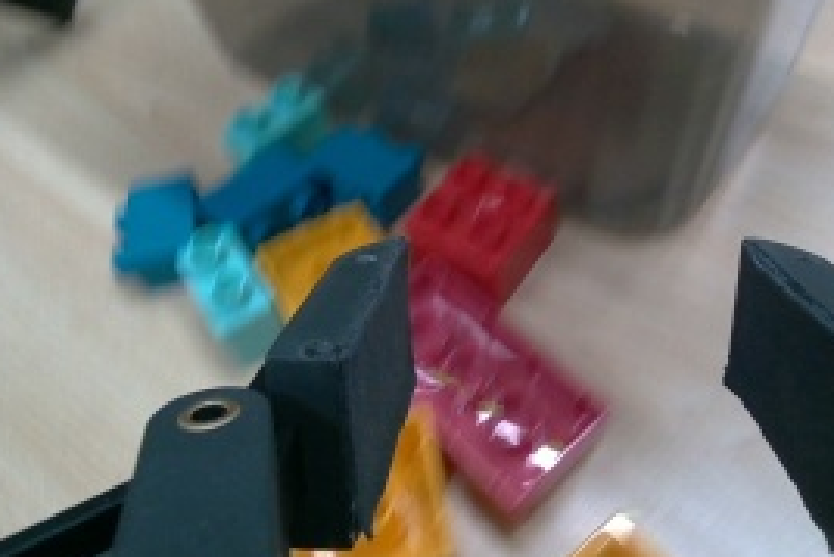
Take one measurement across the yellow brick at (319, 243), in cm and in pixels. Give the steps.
Real size ≈ 3.3 cm
Edges: (271, 285), (363, 205)
Size in pixels = √((363 - 271)² + (285 - 205)²) = 122 px
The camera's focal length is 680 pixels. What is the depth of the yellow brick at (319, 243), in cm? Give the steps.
Distance from the camera = focal length · real size / size in pixels = 680 · 3.3 / 122 = 18.4 cm
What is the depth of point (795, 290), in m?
0.083
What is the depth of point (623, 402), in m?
0.168
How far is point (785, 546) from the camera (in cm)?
14.6
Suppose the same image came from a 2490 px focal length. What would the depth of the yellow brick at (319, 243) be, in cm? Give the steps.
Distance from the camera = focal length · real size / size in pixels = 2490 · 3.3 / 122 = 67.4 cm
